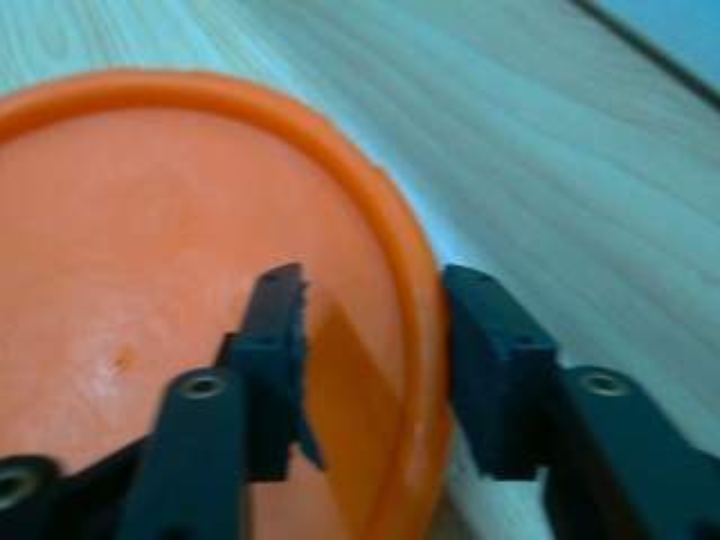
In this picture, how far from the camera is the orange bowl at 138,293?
4.1 inches

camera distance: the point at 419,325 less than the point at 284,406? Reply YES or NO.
NO

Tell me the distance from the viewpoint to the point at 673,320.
4.5 inches

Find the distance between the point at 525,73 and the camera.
5.9 inches

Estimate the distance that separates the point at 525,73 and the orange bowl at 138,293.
5.0 inches

